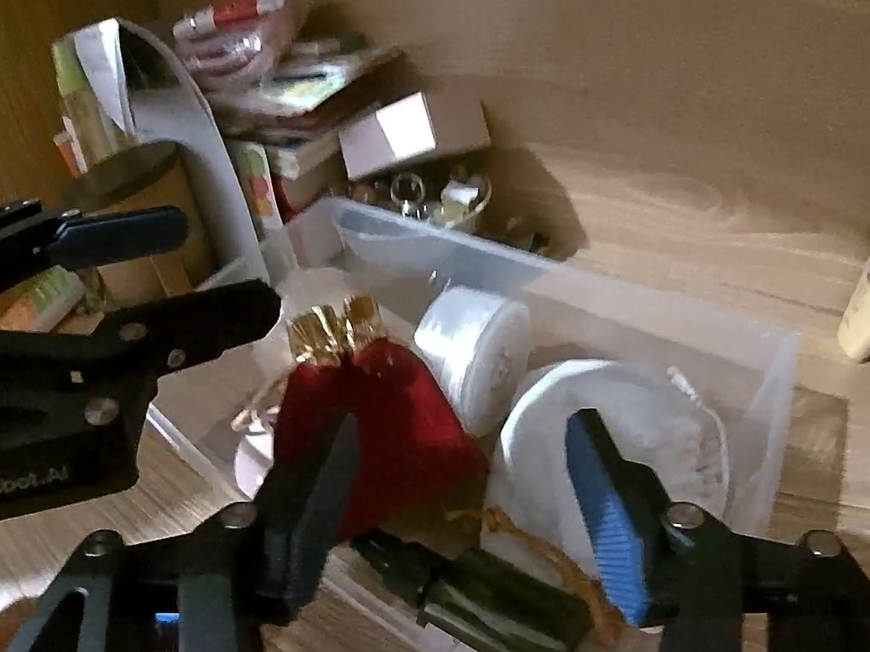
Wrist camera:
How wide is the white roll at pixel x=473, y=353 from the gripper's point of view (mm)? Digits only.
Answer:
54
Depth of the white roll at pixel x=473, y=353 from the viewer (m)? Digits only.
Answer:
0.196
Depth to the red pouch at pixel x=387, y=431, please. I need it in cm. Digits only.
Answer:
18.6
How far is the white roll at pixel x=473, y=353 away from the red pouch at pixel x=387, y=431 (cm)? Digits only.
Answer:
4.6
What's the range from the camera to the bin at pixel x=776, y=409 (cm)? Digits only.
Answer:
14.2
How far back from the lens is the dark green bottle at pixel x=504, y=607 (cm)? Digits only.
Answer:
13.6
